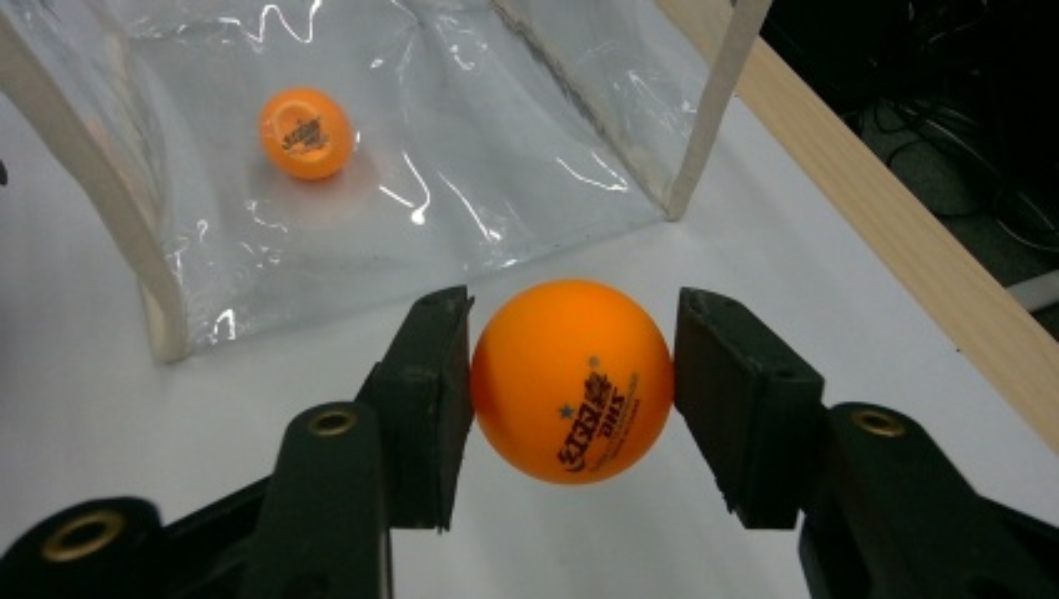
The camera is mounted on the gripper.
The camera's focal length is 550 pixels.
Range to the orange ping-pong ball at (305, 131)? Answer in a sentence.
It's 9.4 inches away.

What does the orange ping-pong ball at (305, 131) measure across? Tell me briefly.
About 1.5 inches.

